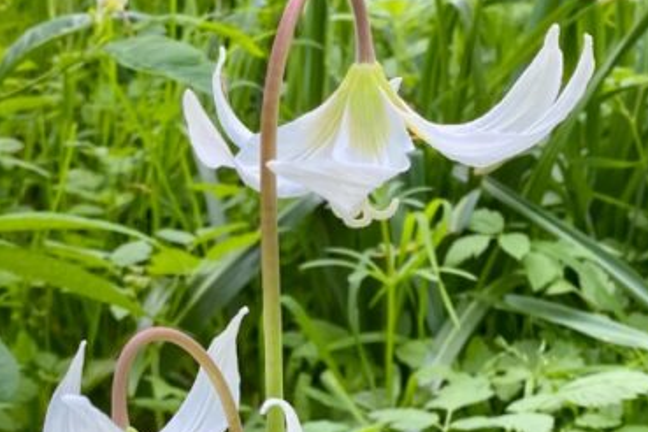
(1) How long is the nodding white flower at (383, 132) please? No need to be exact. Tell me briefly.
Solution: It's about 3in long.
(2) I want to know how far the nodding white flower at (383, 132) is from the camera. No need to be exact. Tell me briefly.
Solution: Looks like 12in.
